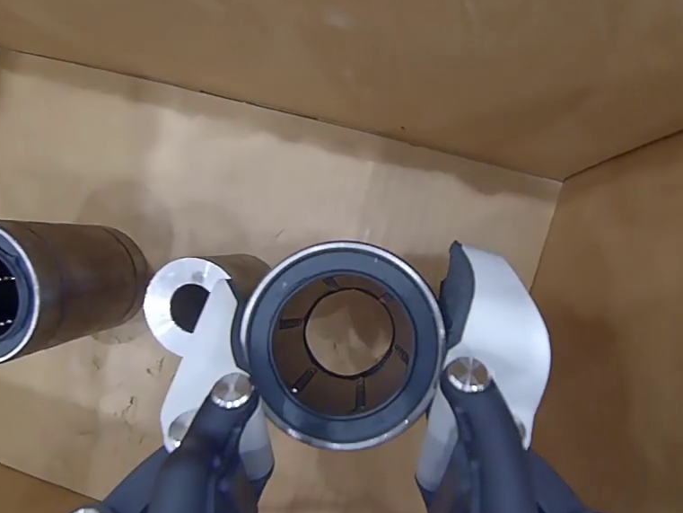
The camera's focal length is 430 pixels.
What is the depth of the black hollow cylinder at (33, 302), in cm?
15.7
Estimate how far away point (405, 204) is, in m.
0.191
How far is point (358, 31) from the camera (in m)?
0.101
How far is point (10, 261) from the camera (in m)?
0.140
